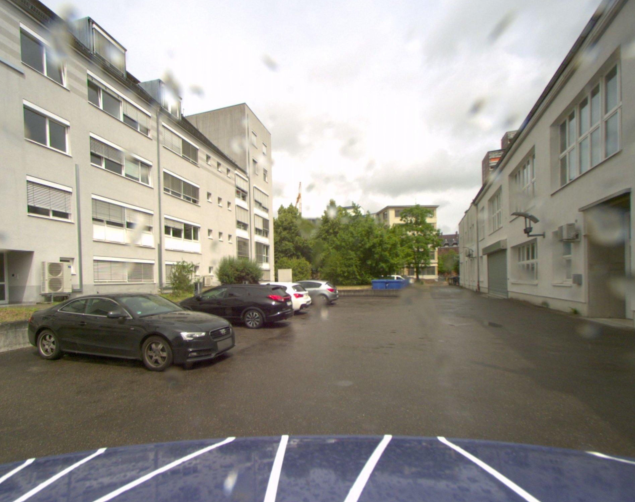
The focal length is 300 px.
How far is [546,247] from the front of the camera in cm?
1423

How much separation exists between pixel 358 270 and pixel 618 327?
22499 millimetres

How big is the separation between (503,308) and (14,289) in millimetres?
21574

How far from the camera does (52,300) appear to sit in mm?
11636

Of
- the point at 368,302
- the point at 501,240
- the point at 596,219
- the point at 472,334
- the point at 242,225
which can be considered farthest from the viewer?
the point at 242,225

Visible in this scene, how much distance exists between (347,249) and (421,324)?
22486mm

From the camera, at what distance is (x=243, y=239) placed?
99.6 feet

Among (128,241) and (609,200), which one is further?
(128,241)

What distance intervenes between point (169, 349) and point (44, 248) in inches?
456

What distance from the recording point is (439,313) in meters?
13.7

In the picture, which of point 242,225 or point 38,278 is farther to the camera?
point 242,225

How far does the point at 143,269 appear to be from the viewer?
17.2 m

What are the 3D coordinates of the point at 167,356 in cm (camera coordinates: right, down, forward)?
(-256, 177, 473)

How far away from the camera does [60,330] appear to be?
5303 mm

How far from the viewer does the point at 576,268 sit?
11.4 m

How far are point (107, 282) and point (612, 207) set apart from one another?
1990cm

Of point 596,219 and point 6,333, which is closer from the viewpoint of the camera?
point 6,333

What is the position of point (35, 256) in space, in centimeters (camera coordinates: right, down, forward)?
(-1168, 22, 1137)

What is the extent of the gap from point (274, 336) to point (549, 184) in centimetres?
1290

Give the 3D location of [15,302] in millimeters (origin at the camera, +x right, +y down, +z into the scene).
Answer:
(-12781, 2119, 11329)

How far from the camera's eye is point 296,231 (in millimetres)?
47145

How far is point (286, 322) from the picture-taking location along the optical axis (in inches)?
395

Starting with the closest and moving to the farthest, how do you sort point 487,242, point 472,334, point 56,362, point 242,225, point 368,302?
point 56,362, point 472,334, point 368,302, point 487,242, point 242,225
